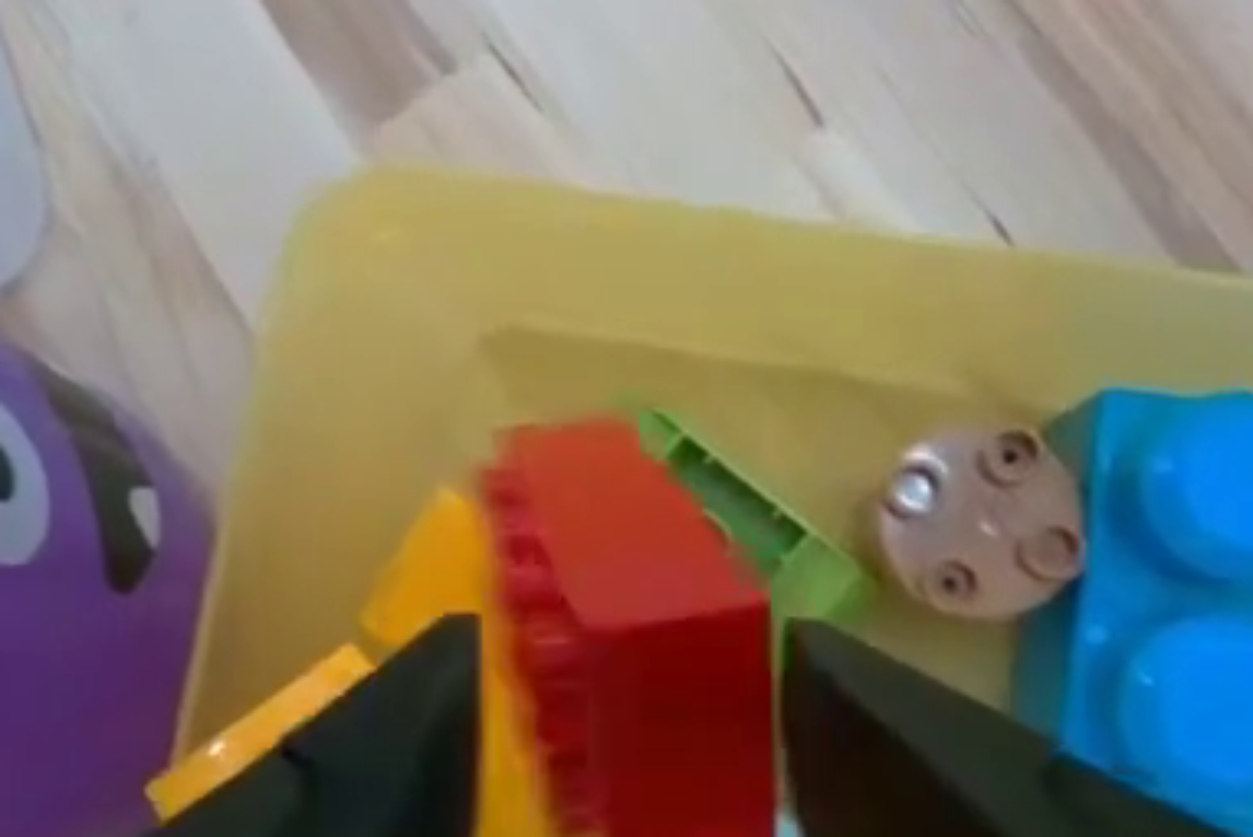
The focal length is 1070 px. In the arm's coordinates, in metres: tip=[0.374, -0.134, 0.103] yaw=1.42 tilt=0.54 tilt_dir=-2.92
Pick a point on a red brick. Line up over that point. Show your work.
Red brick: at (631, 644)
Going straight down, the gripper lands at: (640, 662)
Error right in the image ≈ 0.002 m
Error up in the image ≈ 0.002 m
Image right, in the arm's axes = (cos(yaw), sin(yaw)) = (cos(1.42), sin(1.42)) = (0.150, 0.989)
Image up, in the arm's axes = (-sin(yaw), cos(yaw)) = (-0.989, 0.150)
Move = error right × image right + error up × image up = 0.002 × (0.150, 0.989) + 0.002 × (-0.989, 0.150) = (-0.002, 0.002) m
Target = tip + move = (0.374, -0.134) + (-0.002, 0.002) = (0.372, -0.132) m
Distance to move = √((-0.002)² + 0.002²) = 0.003 m
Lined up to begin with (within 0.02 m)? 0.003 < 0.02, so yes
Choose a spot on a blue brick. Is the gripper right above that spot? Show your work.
Blue brick: at (1185, 605)
Going straight down, the gripper lands at: (640, 662)
Error right in the image ≈ 0.074 m
Error up in the image ≈ 0.007 m
Image right, in the arm's axes = (cos(yaw), sin(yaw)) = (cos(1.42), sin(1.42)) = (0.150, 0.989)
Image up, in the arm's axes = (-sin(yaw), cos(yaw)) = (-0.989, 0.150)
Move = error right × image right + error up × image up = 0.074 × (0.150, 0.989) + 0.007 × (-0.989, 0.150) = (0.004, 0.074) m
Target = tip + move = (0.374, -0.134) + (0.004, 0.074) = (0.378, -0.060) m
Distance to move = √(0.004² + 0.074²) = 0.074 m
Lined up (within 0.02 m)? 0.074 ≥ 0.02, so no
